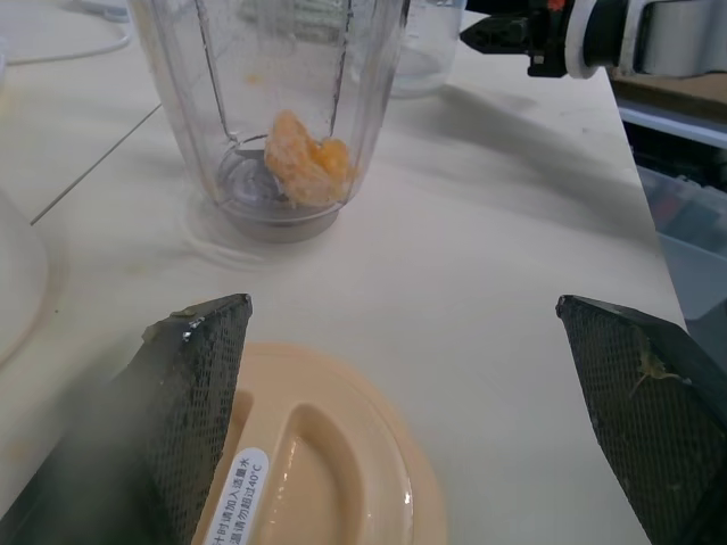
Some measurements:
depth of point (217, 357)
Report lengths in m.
0.079 metres
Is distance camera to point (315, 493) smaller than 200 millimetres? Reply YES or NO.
YES
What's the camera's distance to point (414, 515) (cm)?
15.2 centimetres
